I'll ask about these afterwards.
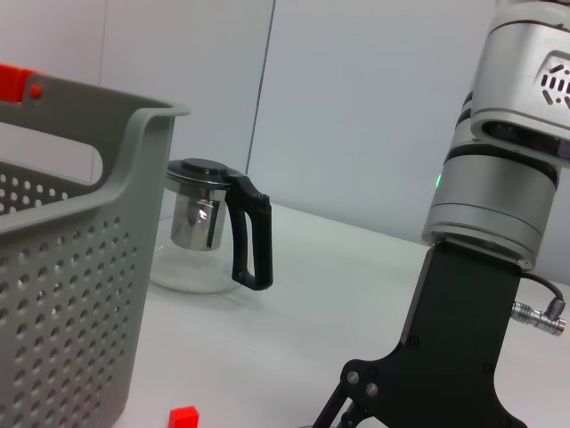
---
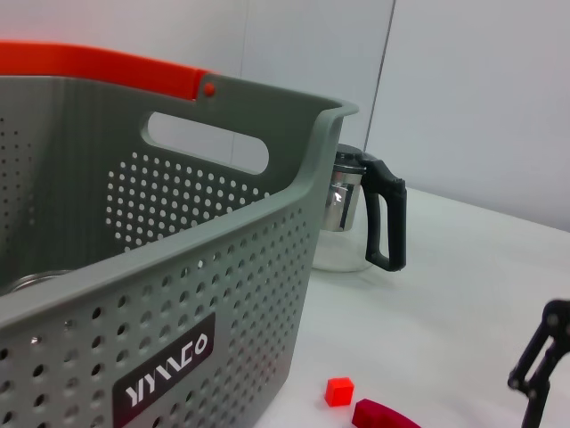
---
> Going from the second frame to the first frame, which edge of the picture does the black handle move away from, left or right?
right
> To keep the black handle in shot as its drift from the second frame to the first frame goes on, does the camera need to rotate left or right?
left
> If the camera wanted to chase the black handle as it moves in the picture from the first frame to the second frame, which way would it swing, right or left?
right
